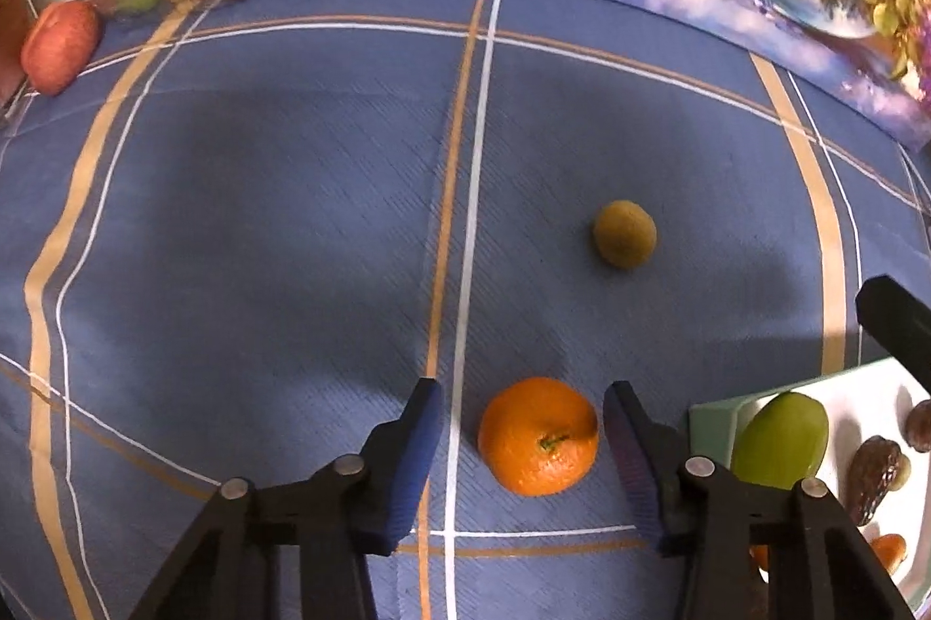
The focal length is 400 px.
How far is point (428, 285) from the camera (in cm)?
14.2
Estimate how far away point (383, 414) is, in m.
0.128
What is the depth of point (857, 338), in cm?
17.9
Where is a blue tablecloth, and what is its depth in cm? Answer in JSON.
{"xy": [252, 214], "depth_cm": 13.4}
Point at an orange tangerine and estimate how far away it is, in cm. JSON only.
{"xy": [538, 435], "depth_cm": 11.0}
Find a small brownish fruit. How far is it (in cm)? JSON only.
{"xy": [623, 234], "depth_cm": 14.2}
